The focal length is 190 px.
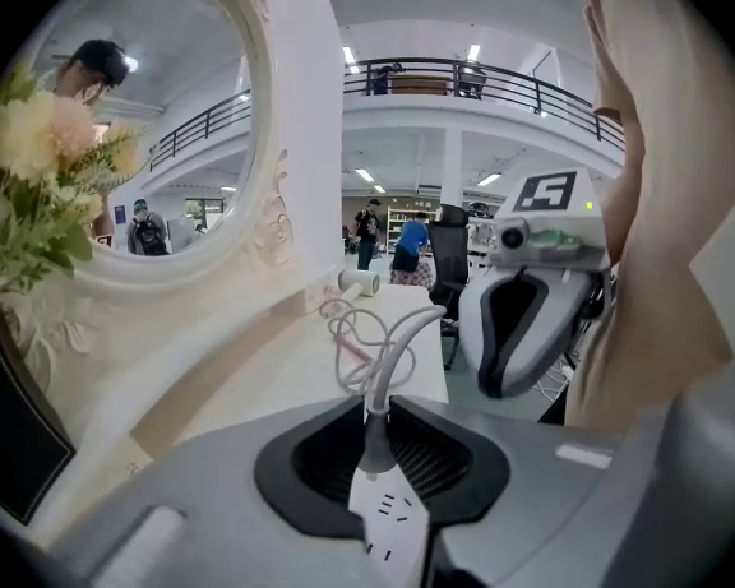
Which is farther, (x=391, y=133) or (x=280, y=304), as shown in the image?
(x=391, y=133)

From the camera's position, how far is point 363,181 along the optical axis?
4835mm

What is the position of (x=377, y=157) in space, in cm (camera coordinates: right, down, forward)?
(19.8, -333.0, 414.9)

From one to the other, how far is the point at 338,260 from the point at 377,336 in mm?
773

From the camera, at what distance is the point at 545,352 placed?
2.79 inches

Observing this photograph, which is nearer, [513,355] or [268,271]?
[513,355]

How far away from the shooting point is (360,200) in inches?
188.26

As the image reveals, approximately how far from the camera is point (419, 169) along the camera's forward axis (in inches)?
168.02

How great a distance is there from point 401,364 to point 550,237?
0.863 feet

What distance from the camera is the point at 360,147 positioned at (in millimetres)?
3649

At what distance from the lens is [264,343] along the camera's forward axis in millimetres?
348

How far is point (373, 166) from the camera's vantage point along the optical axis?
4.60m

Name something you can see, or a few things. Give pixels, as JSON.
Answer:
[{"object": "white power strip", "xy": [393, 526]}, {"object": "white cable", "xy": [380, 350]}]

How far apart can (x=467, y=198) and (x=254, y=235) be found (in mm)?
5696

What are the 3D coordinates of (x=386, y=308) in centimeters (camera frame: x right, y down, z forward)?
(5.0, 3.8, 51.1)

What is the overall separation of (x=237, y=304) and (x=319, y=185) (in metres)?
0.63

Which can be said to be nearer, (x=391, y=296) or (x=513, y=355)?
(x=513, y=355)

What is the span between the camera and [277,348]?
335 millimetres
